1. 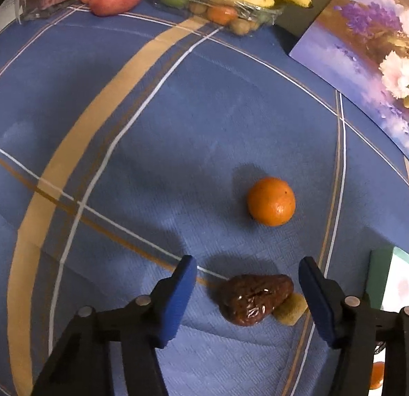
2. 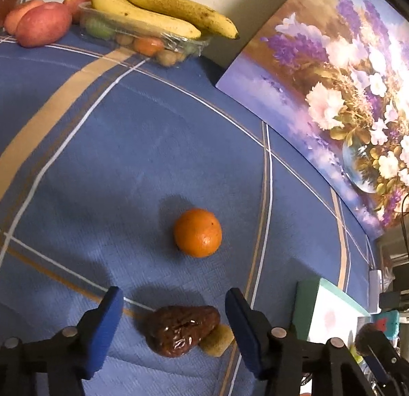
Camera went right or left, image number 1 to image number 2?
right

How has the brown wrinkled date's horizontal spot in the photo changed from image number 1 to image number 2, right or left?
left

